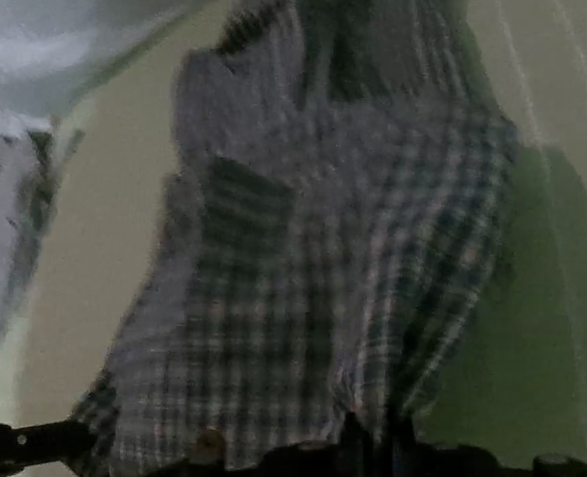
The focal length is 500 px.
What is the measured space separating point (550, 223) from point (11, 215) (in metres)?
0.74

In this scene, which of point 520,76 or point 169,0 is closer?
point 520,76

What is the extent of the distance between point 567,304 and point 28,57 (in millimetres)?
827

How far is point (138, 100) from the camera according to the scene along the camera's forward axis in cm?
63.5

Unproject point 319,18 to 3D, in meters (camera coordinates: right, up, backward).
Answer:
(0.015, 0.168, -0.361)

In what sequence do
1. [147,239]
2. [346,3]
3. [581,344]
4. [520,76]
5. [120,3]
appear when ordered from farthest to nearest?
[120,3]
[147,239]
[346,3]
[520,76]
[581,344]

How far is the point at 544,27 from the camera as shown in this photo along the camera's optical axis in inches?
10.96

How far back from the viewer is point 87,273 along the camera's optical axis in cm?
53.8

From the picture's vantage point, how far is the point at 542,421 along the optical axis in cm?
19.0

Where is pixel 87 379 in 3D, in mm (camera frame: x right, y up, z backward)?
(-209, -132, -459)

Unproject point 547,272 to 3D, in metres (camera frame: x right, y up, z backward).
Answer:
(0.119, -0.014, -0.216)

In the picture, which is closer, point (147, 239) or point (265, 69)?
point (265, 69)

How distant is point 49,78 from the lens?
2.507 ft

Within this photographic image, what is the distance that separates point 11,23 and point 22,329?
0.45 m

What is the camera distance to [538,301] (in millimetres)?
214

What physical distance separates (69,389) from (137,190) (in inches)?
8.70

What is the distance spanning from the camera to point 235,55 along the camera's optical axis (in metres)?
0.44

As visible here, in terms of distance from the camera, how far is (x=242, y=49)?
430mm

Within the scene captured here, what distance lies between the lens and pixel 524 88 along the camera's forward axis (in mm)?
266

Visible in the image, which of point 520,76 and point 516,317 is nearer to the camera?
point 516,317

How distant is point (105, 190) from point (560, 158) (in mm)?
509

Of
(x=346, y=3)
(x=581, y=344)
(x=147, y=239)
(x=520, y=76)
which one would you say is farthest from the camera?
(x=147, y=239)

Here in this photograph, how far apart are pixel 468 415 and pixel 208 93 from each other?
35.2 cm
